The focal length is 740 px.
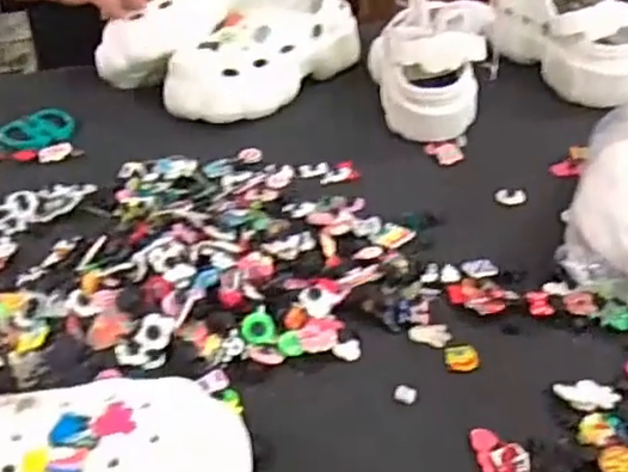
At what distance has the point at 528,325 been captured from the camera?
55.6cm

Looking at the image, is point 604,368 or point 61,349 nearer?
point 604,368

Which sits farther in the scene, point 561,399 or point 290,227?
point 290,227

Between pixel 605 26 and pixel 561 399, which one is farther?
pixel 605 26

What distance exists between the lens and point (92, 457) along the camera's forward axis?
0.397m

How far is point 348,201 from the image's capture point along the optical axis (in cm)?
70.5

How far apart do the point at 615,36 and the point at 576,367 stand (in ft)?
1.503

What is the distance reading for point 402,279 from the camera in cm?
60.4

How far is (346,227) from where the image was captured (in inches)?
26.08

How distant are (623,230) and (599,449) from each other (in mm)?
172

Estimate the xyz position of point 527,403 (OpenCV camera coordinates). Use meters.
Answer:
(0.143, 0.112, 0.502)

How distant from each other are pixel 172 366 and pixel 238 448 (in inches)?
5.13

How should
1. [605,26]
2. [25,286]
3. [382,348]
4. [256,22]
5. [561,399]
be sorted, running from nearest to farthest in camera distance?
[561,399] → [382,348] → [25,286] → [605,26] → [256,22]

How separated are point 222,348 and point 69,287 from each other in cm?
15.6

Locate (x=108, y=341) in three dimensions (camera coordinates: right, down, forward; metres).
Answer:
(-0.156, 0.079, 0.563)

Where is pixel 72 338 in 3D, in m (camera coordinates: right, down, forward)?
(-0.185, 0.079, 0.569)

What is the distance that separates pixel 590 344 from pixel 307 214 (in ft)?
0.891

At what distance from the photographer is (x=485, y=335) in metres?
0.555

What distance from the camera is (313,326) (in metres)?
0.566

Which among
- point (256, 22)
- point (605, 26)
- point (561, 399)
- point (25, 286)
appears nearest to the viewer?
point (561, 399)

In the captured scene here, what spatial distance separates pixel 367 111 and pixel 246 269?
0.324m

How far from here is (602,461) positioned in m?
0.455

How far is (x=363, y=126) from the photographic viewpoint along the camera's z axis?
0.829 metres
